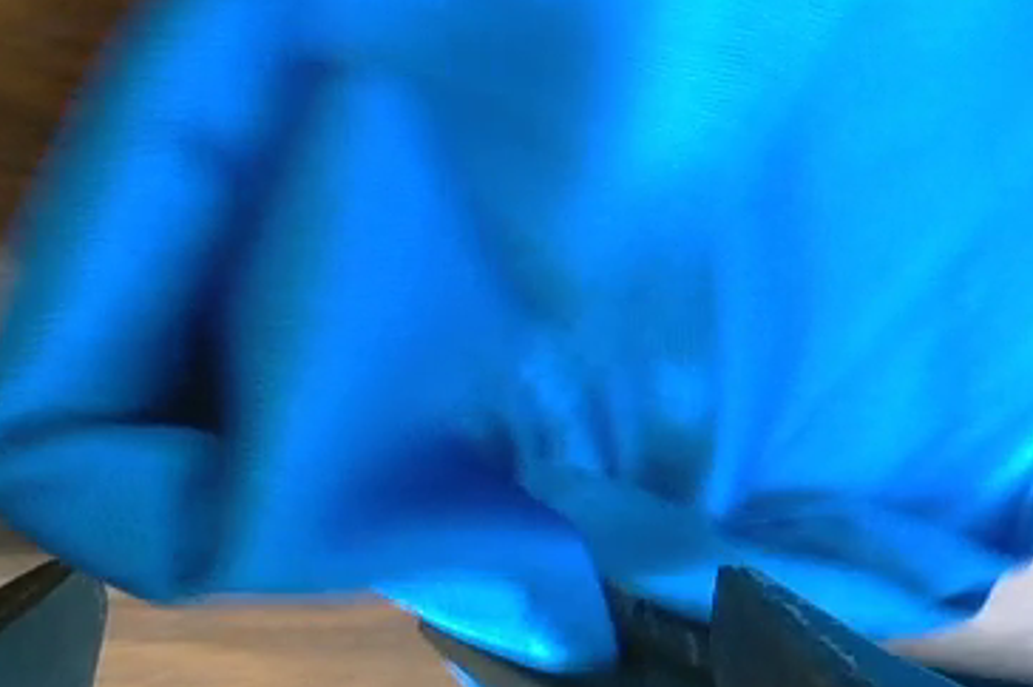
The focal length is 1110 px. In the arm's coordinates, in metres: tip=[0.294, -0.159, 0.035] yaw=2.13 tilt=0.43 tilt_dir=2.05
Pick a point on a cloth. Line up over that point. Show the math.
Cloth: pixel (688, 140)
Where the gripper would land: (337, 453)
Offset right in the picture: about 0.049 m
Offset up in the picture: about 0.044 m
Picture right, in the arm's axes = (cos(yaw), sin(yaw)) = (cos(2.13), sin(2.13)) = (-0.531, 0.848)
Picture up, in the arm's axes = (-sin(yaw), cos(yaw)) = (-0.848, -0.531)
Move = offset right * picture right + offset up * picture up = 0.049 * (-0.531, 0.848) + 0.044 * (-0.848, -0.531) = (-0.063, 0.018) m
New position = tip + move = (0.294, -0.159) + (-0.063, 0.018) = (0.231, -0.141) m
Distance to move = sqrt((-0.063)^2 + 0.018^2) = 0.066 m
Lined up before moving (within 0.02 m)? 0.066 >= 0.02, so no
